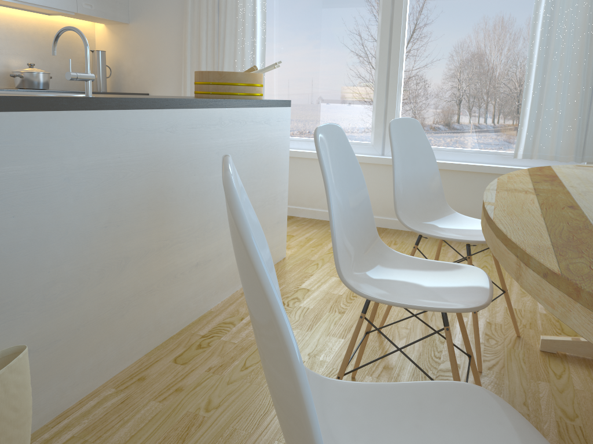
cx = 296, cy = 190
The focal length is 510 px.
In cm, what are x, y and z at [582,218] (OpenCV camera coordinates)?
(64, 6, 115)

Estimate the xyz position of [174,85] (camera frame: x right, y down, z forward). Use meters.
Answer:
(-1.06, -0.91, 4.45)

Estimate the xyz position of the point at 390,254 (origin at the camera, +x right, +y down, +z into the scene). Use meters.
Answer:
(0.30, 0.21, 1.67)

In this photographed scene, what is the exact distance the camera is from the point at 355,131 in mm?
4010

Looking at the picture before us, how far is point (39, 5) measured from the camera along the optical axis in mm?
3687

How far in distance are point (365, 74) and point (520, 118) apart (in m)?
1.16

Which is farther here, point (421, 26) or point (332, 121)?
point (332, 121)

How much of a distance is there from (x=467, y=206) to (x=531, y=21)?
1.33 metres

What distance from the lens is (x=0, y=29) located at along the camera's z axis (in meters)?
3.82

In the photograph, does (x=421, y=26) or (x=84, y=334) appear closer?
(x=84, y=334)

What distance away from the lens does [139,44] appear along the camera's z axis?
4527mm

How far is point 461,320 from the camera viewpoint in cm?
156

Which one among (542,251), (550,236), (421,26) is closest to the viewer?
(542,251)

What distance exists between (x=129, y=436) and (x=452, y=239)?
1.26m

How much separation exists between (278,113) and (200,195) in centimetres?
86

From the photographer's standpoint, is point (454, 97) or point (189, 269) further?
point (454, 97)

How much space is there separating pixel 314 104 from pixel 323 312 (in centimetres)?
215

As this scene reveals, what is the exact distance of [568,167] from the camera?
6.87ft

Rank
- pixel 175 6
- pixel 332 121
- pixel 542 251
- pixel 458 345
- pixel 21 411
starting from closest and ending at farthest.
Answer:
pixel 542 251, pixel 21 411, pixel 458 345, pixel 332 121, pixel 175 6

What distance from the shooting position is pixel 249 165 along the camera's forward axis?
8.41ft

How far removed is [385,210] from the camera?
392cm

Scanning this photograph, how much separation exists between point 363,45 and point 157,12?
72.2 inches

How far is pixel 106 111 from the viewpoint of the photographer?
1.61 m
